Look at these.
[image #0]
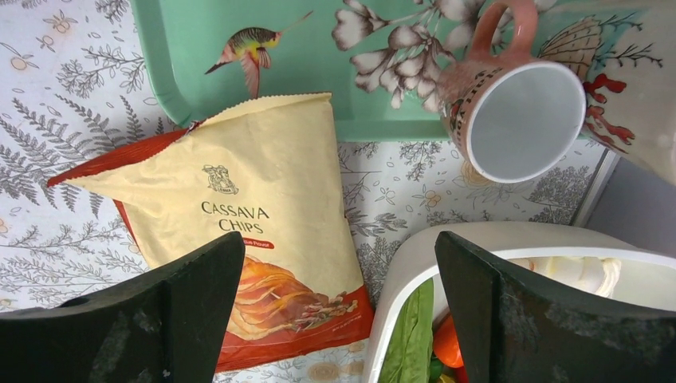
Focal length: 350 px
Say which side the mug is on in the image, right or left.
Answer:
Right.
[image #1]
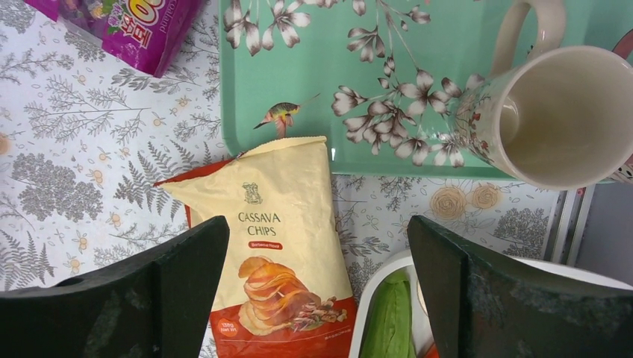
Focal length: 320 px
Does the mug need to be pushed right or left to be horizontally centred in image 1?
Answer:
Left.
